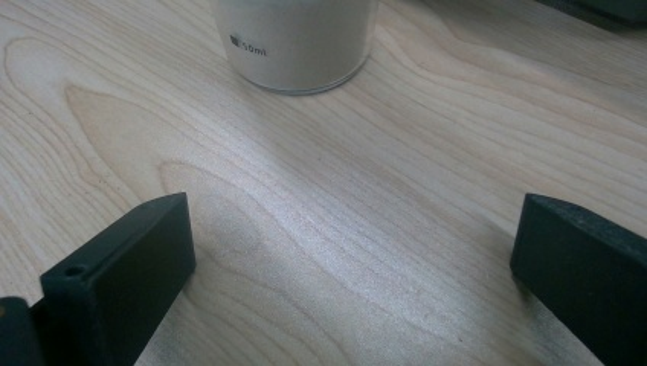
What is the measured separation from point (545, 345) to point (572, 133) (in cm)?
6.8

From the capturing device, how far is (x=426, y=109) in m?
0.11

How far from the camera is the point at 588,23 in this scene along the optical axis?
0.13 metres

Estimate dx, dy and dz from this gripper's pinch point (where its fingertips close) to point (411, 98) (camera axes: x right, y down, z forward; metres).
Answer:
(0.022, -0.036, 0.002)

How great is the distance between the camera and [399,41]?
12.8cm

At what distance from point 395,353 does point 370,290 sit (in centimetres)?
1.5

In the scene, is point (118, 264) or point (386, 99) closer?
point (118, 264)

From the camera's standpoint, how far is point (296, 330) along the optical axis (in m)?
0.08

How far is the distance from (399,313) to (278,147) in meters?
0.06

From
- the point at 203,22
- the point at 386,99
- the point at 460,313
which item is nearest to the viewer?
the point at 460,313

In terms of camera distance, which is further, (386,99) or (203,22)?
(203,22)

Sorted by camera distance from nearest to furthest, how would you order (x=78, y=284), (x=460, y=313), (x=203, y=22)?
(x=78, y=284)
(x=460, y=313)
(x=203, y=22)

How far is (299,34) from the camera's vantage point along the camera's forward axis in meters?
0.09

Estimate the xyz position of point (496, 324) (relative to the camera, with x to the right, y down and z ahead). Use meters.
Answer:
(0.042, 0.034, 0.080)

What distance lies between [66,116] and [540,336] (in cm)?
15.6

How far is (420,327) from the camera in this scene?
81mm

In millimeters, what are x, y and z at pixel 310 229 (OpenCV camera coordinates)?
(-3, 13, 92)

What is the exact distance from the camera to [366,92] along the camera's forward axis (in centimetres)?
11.5

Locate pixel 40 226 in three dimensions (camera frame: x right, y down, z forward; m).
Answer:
(-0.081, 0.012, 0.095)

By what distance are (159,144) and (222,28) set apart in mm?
42

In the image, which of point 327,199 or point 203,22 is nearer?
point 327,199

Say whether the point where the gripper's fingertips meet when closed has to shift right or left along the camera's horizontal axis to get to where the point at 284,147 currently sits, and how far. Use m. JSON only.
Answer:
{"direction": "left", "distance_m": 0.021}

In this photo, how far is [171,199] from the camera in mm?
73

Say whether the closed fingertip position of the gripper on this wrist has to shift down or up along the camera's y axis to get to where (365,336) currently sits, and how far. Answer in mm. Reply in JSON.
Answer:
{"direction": "down", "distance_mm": 30}

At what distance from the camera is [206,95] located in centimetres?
11.6

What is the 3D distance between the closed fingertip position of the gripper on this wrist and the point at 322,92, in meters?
0.04
